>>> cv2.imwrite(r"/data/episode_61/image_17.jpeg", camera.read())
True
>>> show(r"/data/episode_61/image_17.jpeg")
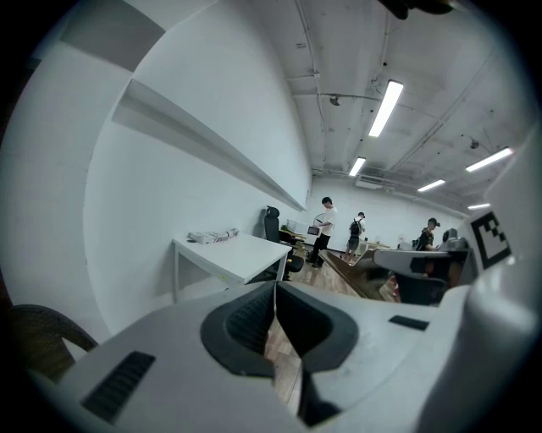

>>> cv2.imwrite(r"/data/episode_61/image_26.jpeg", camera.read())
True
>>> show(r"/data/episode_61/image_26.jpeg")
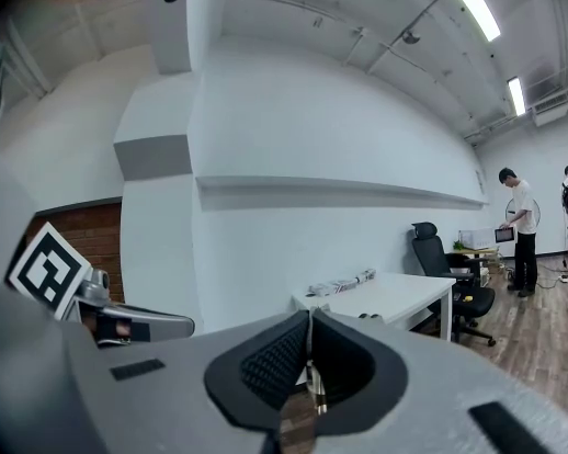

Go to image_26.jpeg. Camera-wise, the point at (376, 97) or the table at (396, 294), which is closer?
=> table at (396, 294)
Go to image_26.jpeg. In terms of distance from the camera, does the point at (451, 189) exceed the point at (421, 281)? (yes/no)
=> yes
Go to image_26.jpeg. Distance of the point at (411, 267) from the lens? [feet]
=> 4.4
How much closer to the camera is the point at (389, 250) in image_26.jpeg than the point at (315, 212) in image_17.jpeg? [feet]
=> 13.2
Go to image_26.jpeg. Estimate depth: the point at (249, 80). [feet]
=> 3.4
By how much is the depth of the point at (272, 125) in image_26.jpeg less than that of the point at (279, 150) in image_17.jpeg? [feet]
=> 2.3
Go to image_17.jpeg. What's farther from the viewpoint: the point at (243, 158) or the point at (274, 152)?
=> point at (274, 152)
